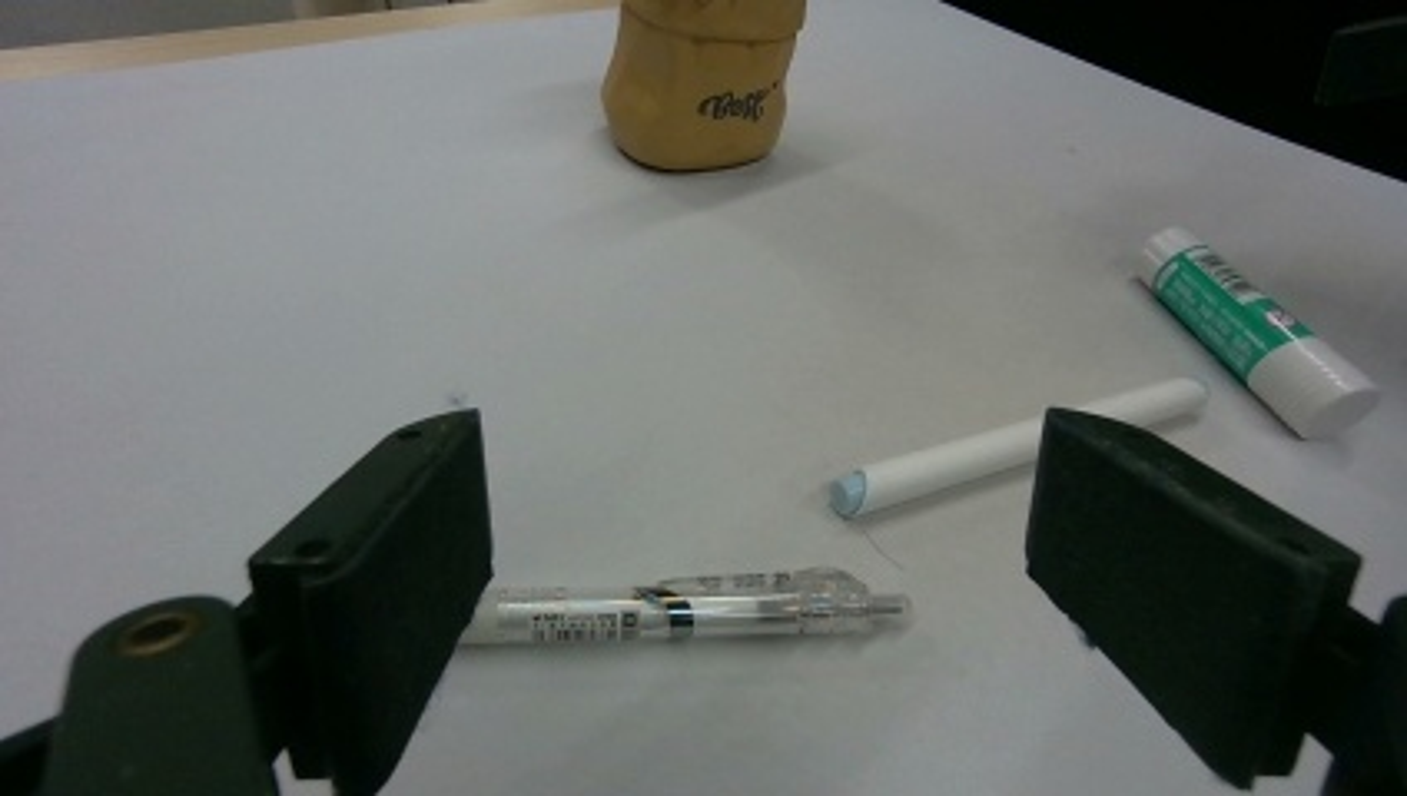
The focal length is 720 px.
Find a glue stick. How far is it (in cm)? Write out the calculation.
Position in the image: (1315, 389)
Opposite edges: (1152, 237), (1351, 423)
Span in pixels = √((1351 − 1152)² + (423 − 237)²) = 272 px
Actual span ≈ 9.8 cm
Distance from the camera = focal length × actual span / span in pixels = 720 × 9.8 / 272 = 25.9 cm
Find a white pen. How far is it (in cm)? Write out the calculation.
Position in the image: (817, 601)
Opposite edges: (685, 579), (687, 635)
Span in pixels = √((687 − 685)² + (635 − 579)²) = 56 px
Actual span ≈ 1.3 cm
Distance from the camera = focal length × actual span / span in pixels = 720 × 1.3 / 56 = 16.7 cm
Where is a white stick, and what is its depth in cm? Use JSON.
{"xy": [920, 472], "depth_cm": 20.0}
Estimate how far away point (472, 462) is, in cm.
9.0
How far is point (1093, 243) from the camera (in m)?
0.329
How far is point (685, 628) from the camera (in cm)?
16.3
